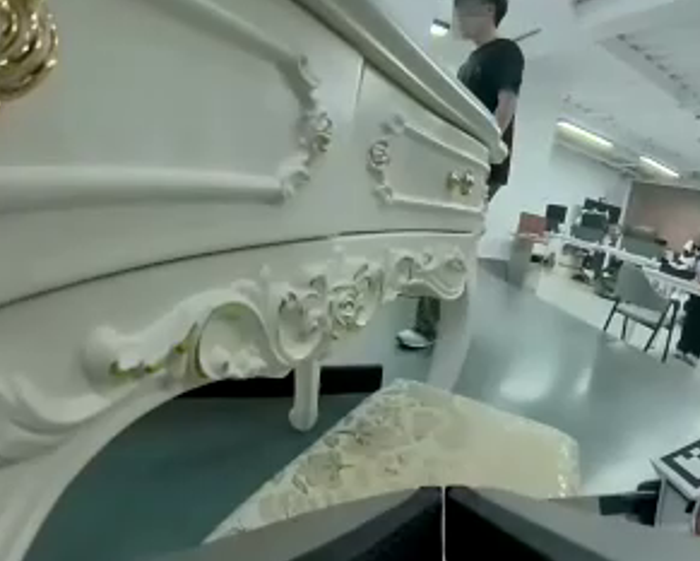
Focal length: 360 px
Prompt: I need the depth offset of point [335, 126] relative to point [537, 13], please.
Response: -2.35 m

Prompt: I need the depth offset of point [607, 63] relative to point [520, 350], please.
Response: 1.24 m

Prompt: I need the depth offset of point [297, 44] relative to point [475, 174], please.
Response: -0.27 m

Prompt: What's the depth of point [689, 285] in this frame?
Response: 2.03 m

